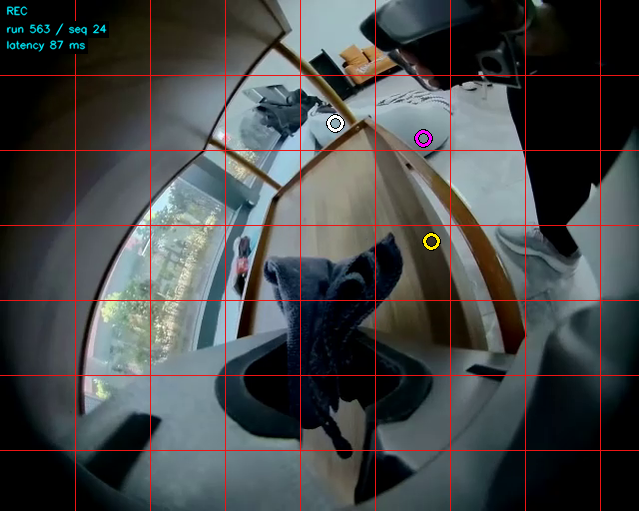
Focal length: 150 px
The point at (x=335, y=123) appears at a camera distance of 58.3 centimeters.
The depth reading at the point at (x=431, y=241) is 11.8 centimeters.
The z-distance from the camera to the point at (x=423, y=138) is 51.9 centimeters.
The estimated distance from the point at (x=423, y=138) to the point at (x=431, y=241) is 77.6 centimeters.
